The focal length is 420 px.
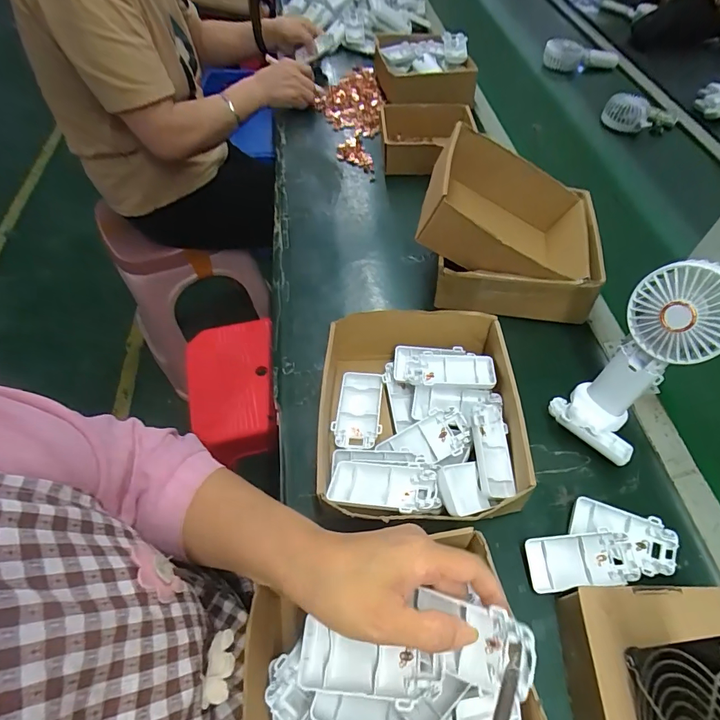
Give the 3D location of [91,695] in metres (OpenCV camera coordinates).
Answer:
(-0.124, 0.157, 0.198)

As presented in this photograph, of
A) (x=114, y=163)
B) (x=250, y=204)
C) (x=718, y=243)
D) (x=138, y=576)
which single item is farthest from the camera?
(x=250, y=204)

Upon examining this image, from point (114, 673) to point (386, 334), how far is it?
367mm

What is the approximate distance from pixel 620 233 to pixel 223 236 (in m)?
1.21

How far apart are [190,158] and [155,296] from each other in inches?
15.06

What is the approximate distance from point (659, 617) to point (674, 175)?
0.98 meters

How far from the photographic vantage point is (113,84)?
77.3 centimetres

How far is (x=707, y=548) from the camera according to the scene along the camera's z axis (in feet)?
1.16

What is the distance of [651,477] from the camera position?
1.308 ft

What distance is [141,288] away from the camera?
111.9 cm

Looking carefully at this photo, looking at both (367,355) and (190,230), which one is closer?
(367,355)

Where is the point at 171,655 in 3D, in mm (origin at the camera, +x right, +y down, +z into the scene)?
(-104, 166, 235)

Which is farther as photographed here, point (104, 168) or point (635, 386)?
point (104, 168)

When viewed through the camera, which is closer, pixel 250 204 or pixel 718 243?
pixel 718 243

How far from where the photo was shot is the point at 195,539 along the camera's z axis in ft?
1.03

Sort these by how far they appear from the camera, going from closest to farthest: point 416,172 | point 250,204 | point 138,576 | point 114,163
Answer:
point 138,576 < point 416,172 < point 114,163 < point 250,204

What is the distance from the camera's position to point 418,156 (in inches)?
28.64

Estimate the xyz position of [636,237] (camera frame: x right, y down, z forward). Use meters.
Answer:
(0.723, -0.316, 1.047)

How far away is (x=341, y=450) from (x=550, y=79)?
1.13 metres

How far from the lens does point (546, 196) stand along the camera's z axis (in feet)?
1.94

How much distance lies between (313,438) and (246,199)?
1.10m

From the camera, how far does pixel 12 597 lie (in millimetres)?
189

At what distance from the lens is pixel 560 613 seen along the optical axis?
32.3 centimetres
